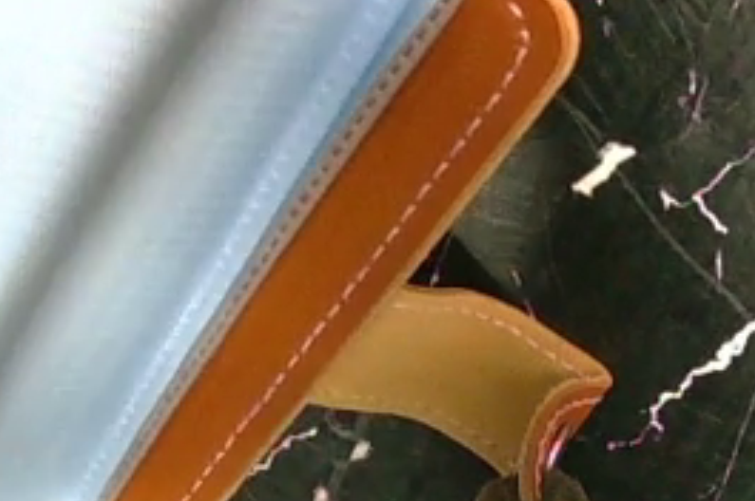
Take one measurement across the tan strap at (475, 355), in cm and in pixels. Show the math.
True size ≈ 1.9 cm
Edges: (441, 430), (500, 303)
Size in pixels = √((500 - 441)² + (430 - 303)²) = 140 px
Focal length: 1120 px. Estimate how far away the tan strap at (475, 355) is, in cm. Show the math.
Depth = focal length · true size / size in pixels = 1120 · 1.9 / 140 = 15.2 cm
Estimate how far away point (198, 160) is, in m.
0.105
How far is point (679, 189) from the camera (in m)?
0.137
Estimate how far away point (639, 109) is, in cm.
13.4
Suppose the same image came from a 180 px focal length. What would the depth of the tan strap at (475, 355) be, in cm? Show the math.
Depth = focal length · true size / size in pixels = 180 · 1.9 / 140 = 2.4 cm
